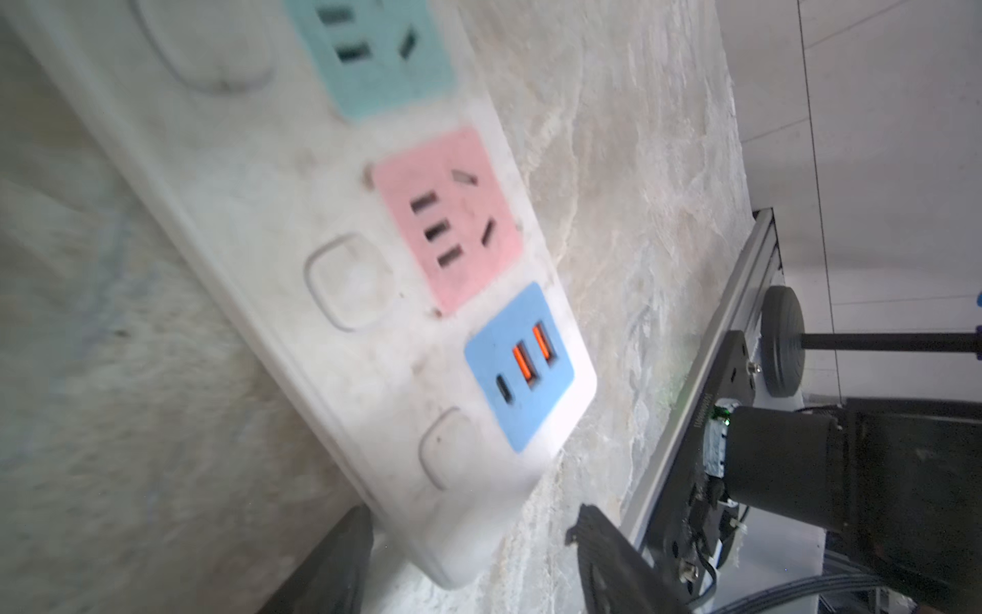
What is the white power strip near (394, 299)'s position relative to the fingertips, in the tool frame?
0.7 inches to the left, 2.3 inches up and 0.3 inches forward
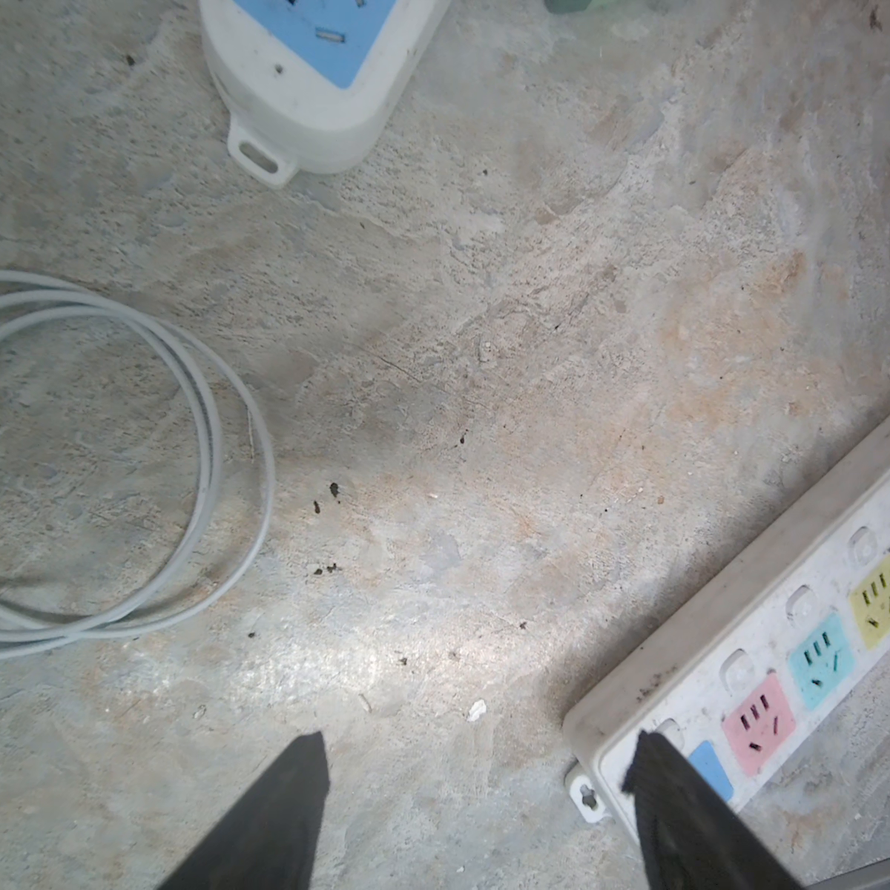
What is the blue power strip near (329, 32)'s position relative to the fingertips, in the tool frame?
1.6 inches to the left, 4.9 inches up and 4.2 inches forward
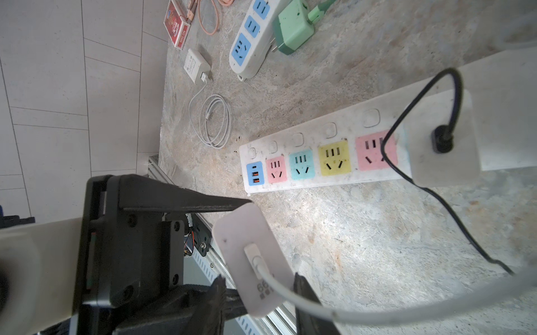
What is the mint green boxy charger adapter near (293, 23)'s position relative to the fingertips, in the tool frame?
1.6 inches to the right, 5.7 inches up and 9.5 inches forward
